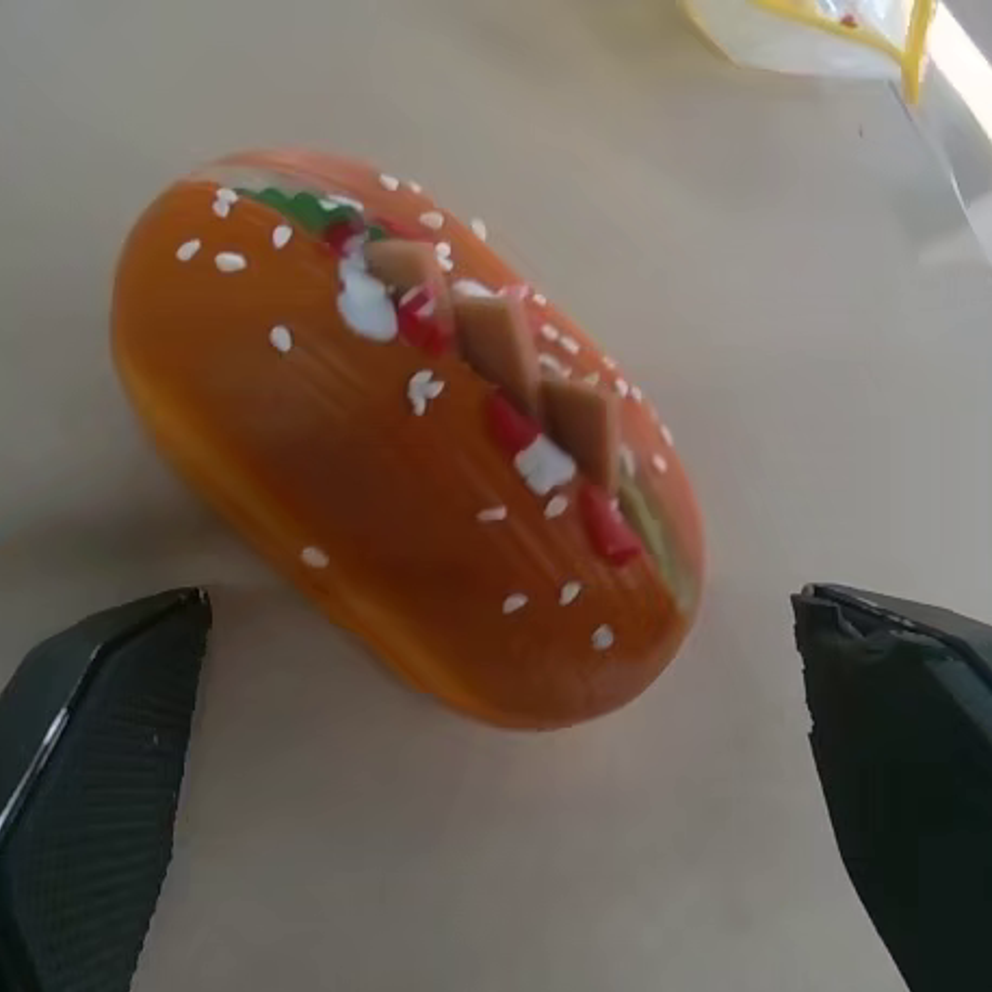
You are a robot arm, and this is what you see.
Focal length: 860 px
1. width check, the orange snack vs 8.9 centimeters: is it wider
no
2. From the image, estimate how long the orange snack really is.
roughly 7.7 centimeters
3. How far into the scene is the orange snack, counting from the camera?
roughly 8.6 centimeters
